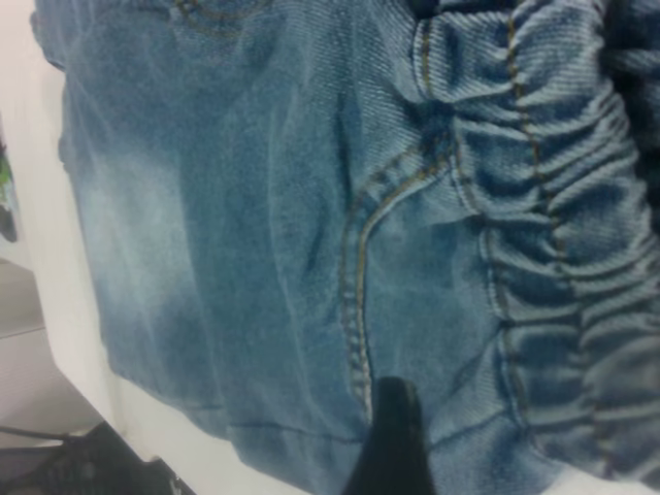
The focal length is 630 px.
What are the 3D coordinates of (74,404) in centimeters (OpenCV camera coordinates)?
(-103.6, 63.2, 262.5)

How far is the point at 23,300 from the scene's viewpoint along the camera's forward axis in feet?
8.24

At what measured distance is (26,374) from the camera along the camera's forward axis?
2.51 meters

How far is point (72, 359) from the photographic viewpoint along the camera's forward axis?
0.66m

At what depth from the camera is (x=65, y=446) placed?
222.7 cm

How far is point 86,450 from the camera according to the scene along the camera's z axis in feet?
7.28

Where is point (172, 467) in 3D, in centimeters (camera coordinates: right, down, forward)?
(-11.1, 15.7, 46.1)

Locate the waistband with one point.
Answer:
(558, 257)

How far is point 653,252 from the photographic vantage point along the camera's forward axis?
0.418 ft

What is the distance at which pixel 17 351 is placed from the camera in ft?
8.11

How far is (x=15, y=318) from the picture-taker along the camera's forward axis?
2509 mm
